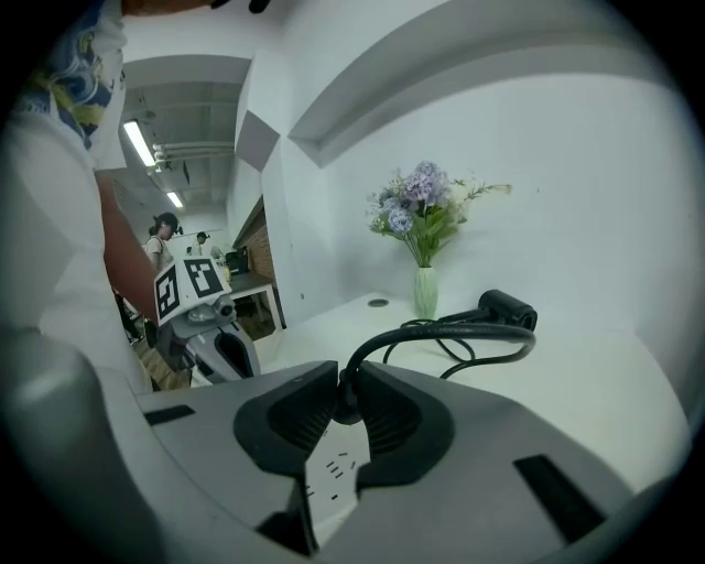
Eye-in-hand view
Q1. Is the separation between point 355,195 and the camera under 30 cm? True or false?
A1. False

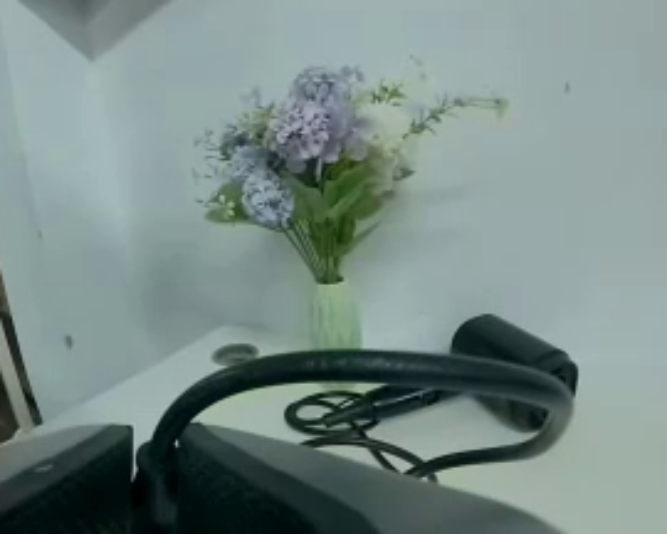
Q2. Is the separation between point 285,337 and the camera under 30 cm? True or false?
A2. False

